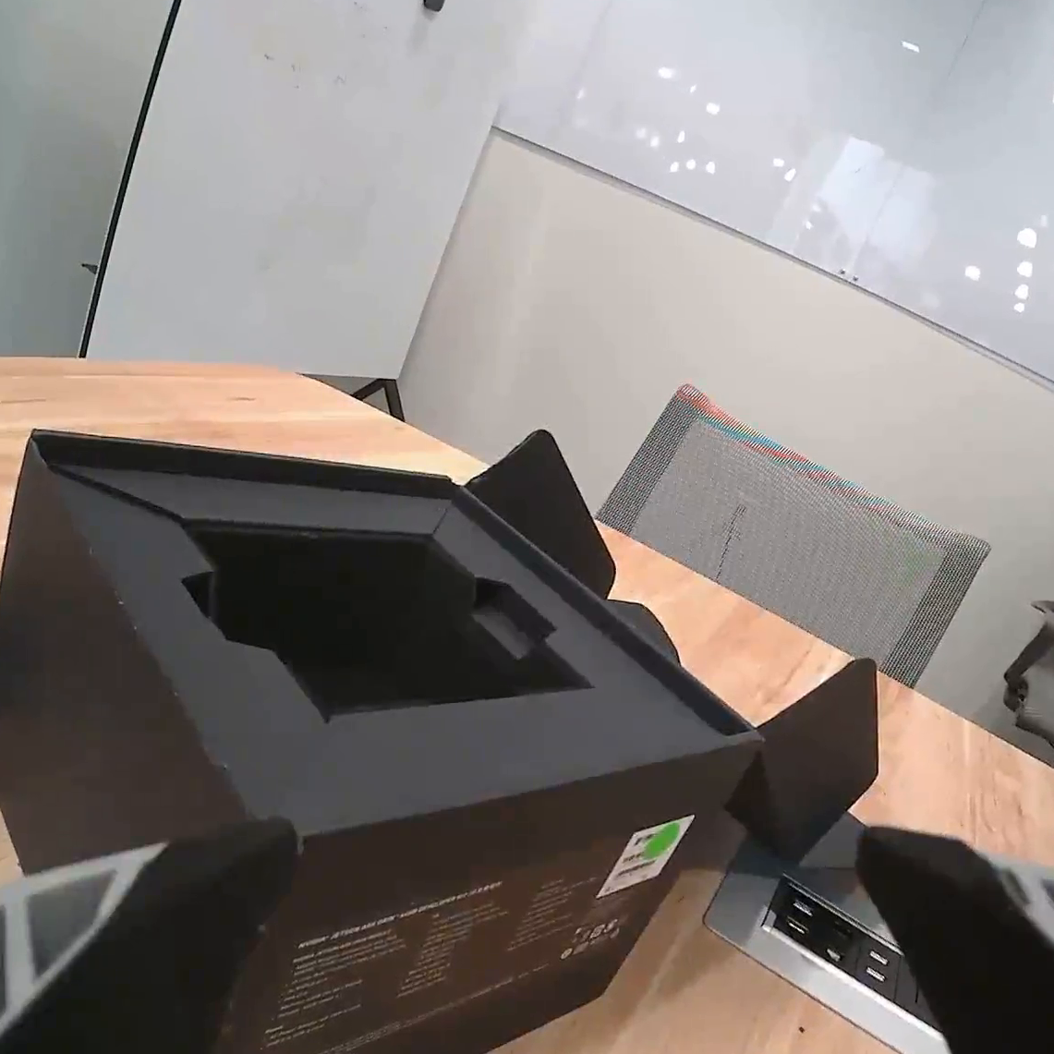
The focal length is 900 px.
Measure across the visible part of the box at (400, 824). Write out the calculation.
Actual span ≈ 26.7 cm
Edges: (239, 453), (496, 1044)
Span in pixels = √((496 - 239)² + (1044 - 453)²) = 644 px
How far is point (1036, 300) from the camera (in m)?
2.36
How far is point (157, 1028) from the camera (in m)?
0.08
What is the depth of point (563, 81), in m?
2.79
